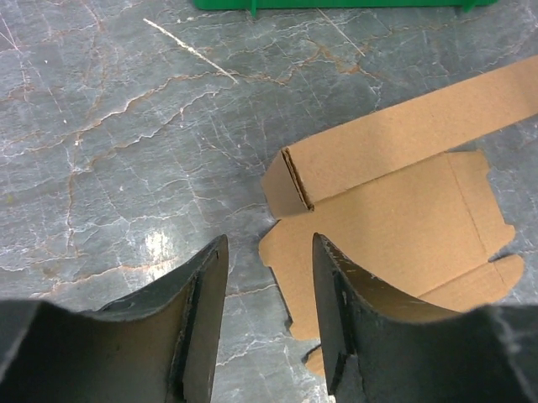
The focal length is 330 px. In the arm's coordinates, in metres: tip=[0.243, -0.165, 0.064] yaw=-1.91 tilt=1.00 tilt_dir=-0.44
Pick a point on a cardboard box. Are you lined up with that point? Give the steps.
Cardboard box: at (408, 207)
Spot straight below the gripper: (257, 245)
Offset right in the image ~ 0.100 m
Offset up in the image ~ 0.024 m
Image right, in the arm's axes = (cos(yaw), sin(yaw)) = (cos(-1.91), sin(-1.91)) = (-0.333, -0.943)
Image up, in the arm's axes = (-sin(yaw), cos(yaw)) = (0.943, -0.333)
Move = offset right * image right + offset up * image up = 0.100 * (-0.333, -0.943) + 0.024 * (0.943, -0.333) = (-0.011, -0.102) m
New position = tip + move = (0.243, -0.165) + (-0.011, -0.102) = (0.232, -0.267) m
Length of the move = sqrt((-0.011)**2 + (-0.102)**2) = 0.103 m
Lined up (within 0.02 m)? 0.103 >= 0.02, so no
